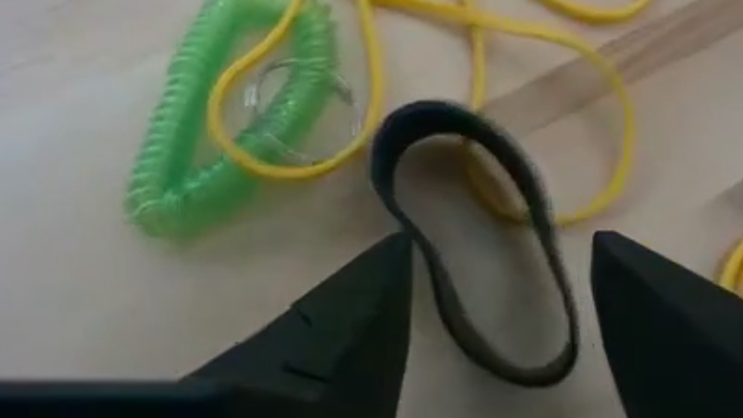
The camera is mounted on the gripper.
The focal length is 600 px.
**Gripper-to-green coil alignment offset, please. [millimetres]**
62mm left; 6mm up

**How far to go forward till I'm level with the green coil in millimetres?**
about 10mm

